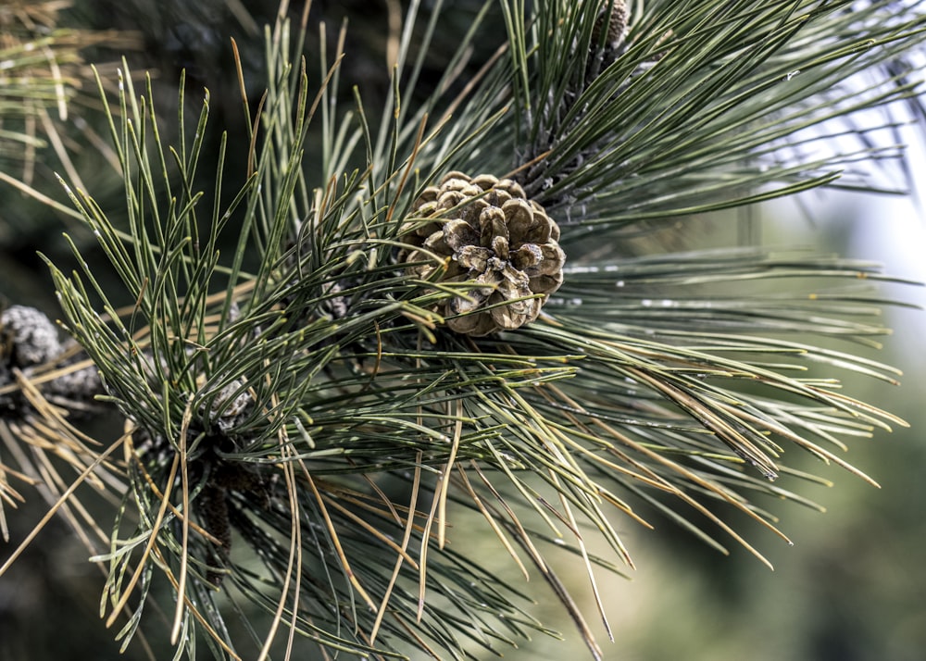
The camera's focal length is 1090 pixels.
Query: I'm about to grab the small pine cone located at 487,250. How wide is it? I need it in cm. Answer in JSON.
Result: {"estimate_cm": 4.8}
